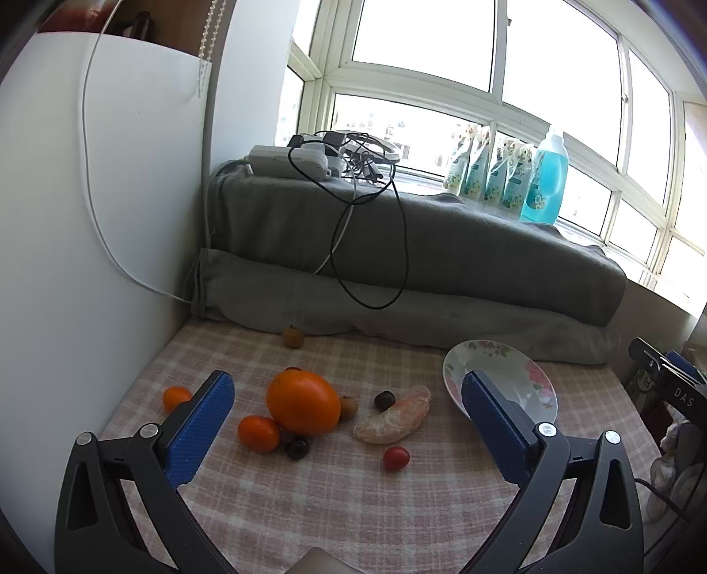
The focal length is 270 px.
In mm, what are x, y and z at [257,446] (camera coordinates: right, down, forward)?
(-82, 139, 209)

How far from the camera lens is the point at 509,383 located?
330mm

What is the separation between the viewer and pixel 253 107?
0.42 meters

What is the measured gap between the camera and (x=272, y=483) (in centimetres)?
19.3

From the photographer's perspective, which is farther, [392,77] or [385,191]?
[392,77]

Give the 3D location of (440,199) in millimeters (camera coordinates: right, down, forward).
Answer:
(146, -148, 394)

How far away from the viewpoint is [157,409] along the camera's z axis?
0.23 m

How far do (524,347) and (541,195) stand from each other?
1.650 ft

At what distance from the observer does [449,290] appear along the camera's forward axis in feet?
1.32

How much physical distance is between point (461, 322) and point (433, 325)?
0.145 feet

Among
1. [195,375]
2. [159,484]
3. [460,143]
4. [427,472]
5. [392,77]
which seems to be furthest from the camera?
[392,77]

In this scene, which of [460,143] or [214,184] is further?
[460,143]

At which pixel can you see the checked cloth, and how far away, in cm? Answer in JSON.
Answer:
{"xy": [353, 507], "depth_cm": 18.3}

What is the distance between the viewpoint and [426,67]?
30.98 inches

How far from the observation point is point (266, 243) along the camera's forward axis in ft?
1.29

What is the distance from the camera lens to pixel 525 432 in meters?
0.06

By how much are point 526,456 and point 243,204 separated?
0.41 m

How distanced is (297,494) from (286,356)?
18.4 cm
